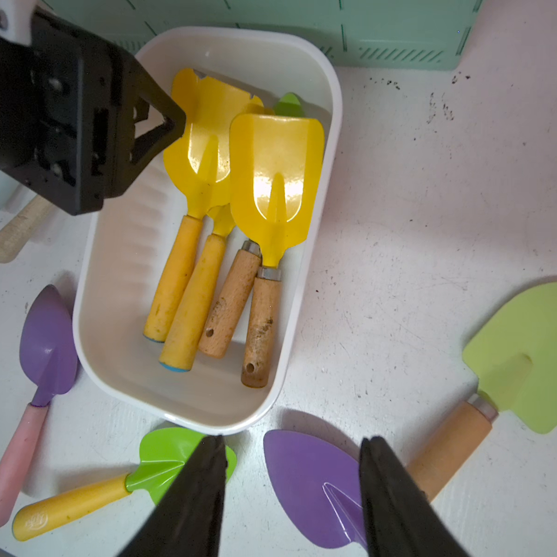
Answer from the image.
Prompt: In order to align with the yellow shovel @ (197, 155), should the arm translate left or right?
Response: Left, as far as I can tell.

Prompt: Lateral offset direction of the white tub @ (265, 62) relative to the TCP: left or right?
Response: My answer: left.

Prompt: How far does the TCP still need to travel forward to reach the level of the yellow shovel @ (197, 155)? I need it in cm.
Response: 20.6 centimeters forward.

Prompt: How far ahead of the fingertips is the white tub, measured along the gripper's pointing direction? I need it in cm.
Response: Around 20.8 centimeters forward.

Prompt: Work out whether, in its camera frame, the gripper shifts up or down to point straight at the yellow shovel @ (197, 155).
Response: Camera frame says up.

